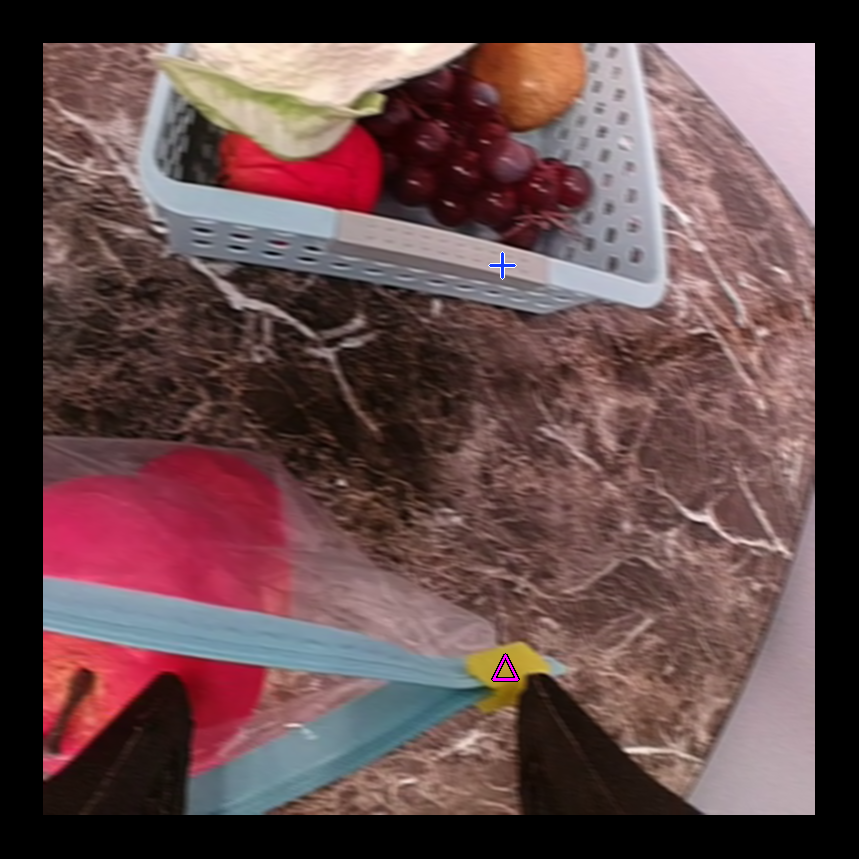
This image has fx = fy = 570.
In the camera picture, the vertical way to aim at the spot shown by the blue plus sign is up.
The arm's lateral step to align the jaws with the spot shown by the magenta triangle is 28 mm to the right.
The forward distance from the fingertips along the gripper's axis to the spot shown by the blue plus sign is 130 mm.
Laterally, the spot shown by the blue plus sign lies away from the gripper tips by 51 mm to the right.
